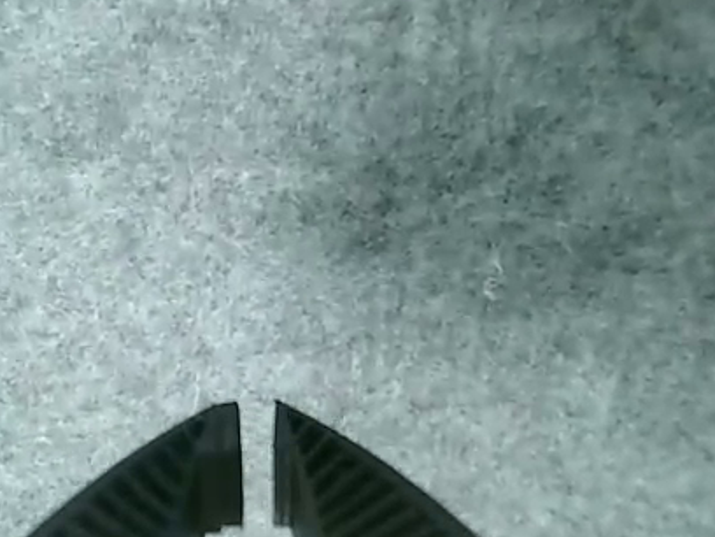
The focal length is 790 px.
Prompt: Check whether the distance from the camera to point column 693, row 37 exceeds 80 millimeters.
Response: yes

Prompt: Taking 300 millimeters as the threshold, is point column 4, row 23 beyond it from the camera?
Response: no

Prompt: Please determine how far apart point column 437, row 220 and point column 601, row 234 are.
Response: ~29 millimeters

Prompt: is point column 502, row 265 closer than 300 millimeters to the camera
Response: yes

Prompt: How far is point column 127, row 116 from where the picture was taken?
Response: ~146 millimeters

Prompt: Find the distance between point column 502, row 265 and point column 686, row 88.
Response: ~43 millimeters

